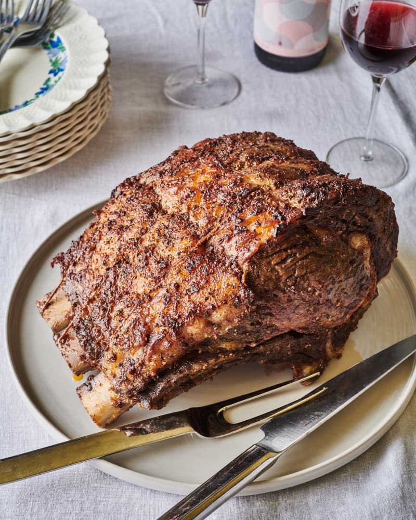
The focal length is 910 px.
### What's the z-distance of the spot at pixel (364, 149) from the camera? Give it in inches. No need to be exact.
Estimated at 34 in.

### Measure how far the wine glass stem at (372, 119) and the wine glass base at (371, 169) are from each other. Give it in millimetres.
Somewhere around 46 mm.

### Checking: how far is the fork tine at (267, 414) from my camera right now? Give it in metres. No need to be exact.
0.60 m from the camera.

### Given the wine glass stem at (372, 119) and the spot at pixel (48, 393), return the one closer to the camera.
The spot at pixel (48, 393) is nearer.

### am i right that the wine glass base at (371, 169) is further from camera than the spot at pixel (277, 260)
Yes.

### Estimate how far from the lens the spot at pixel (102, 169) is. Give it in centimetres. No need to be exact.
I'd estimate 82 cm.

